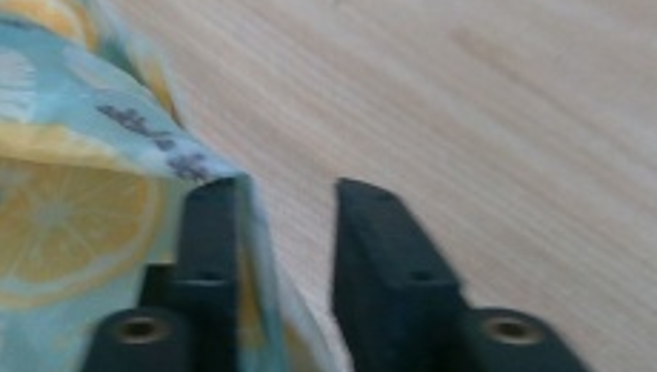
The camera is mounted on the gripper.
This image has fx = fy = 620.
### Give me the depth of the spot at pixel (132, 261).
12.8cm.

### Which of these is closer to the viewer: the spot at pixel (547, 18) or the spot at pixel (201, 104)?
The spot at pixel (201, 104).

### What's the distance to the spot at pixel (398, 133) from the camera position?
17.0cm.

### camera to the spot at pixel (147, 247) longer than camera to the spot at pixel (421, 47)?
No.

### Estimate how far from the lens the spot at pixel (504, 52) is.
18.6cm.

